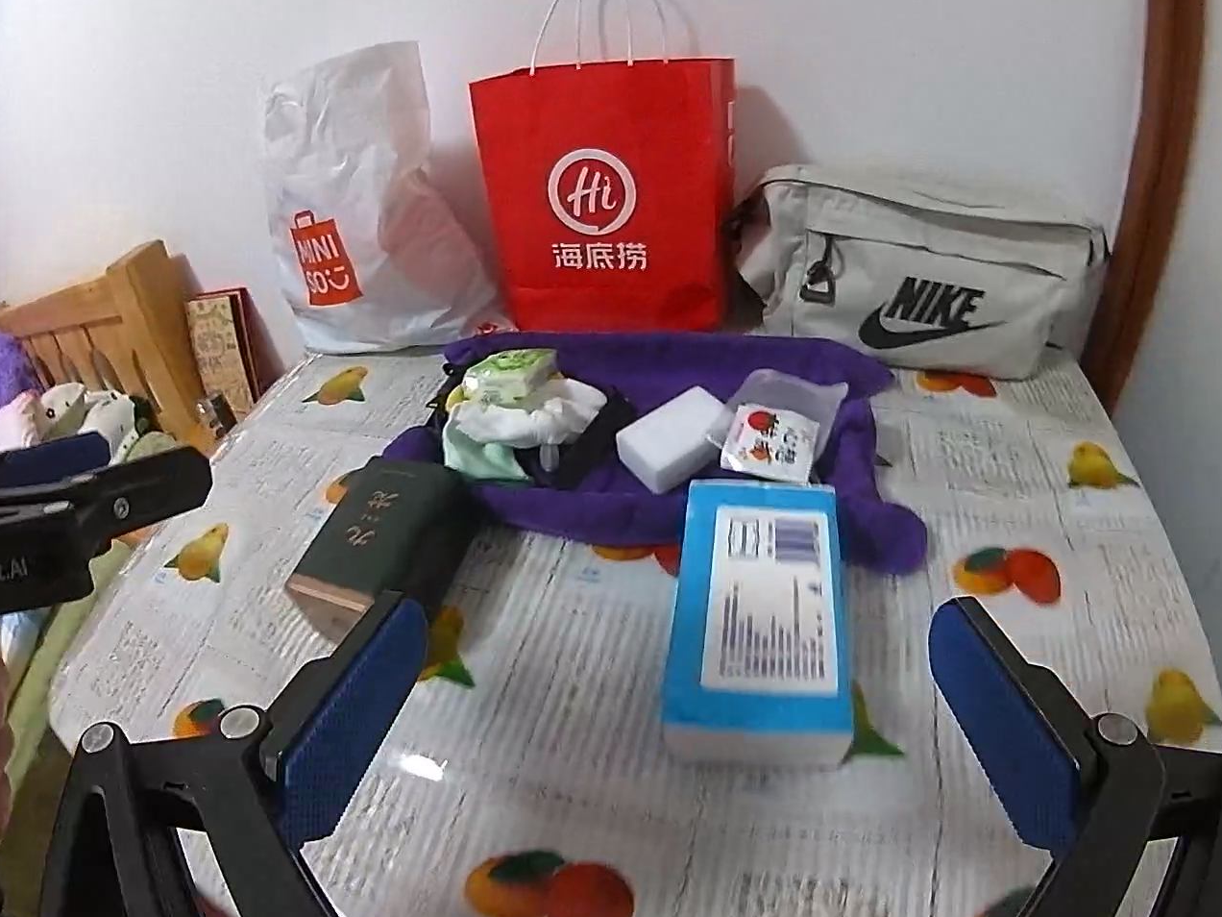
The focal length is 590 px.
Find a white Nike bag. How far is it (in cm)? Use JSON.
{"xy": [915, 270], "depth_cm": 49.1}
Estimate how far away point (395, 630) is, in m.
0.098
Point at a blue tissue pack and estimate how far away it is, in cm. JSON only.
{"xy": [754, 687], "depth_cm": 25.2}
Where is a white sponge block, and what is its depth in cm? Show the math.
Position in the image: (664, 448)
Edges: (630, 469), (723, 412)
Apparent size = sqrt((723 - 630)^2 + (469 - 412)^2) = 109 px
Real size ≈ 8.0 cm
Depth = focal length * real size / apparent size = 590 * 8.0 / 109 = 43.3 cm
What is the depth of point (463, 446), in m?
0.406
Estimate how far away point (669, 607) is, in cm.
35.6
